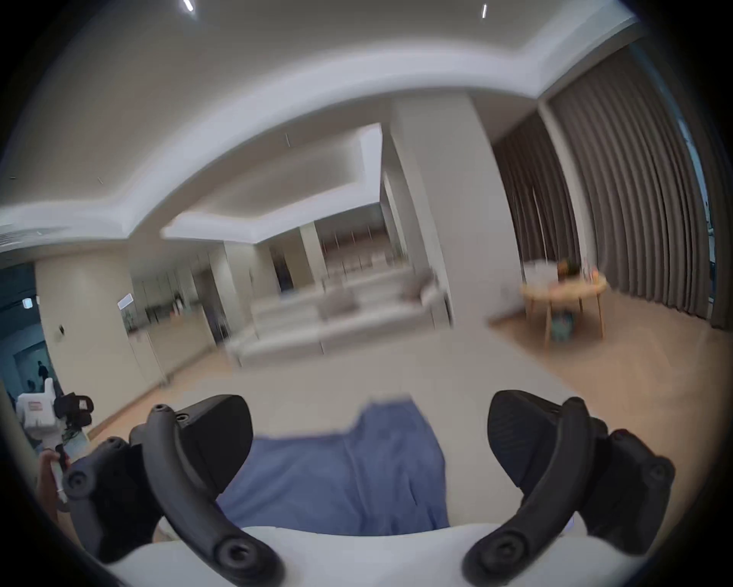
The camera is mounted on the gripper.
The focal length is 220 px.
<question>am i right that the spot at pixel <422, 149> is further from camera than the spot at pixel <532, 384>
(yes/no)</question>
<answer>Yes.</answer>
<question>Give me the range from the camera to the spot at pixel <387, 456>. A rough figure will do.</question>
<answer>Its depth is about 0.5 m.</answer>
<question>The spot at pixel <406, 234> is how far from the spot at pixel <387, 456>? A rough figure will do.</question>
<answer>About 3.6 m.</answer>
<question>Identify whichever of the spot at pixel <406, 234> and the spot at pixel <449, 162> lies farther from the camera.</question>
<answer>Looks like the spot at pixel <406, 234>.</answer>
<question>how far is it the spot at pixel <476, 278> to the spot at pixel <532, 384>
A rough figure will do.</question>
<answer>1.4 m</answer>
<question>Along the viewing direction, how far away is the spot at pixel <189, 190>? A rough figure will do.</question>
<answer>The spot at pixel <189, 190> sits about 1.7 m away.</answer>
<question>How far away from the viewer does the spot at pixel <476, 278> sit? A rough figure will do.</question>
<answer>Approximately 1.8 m.</answer>
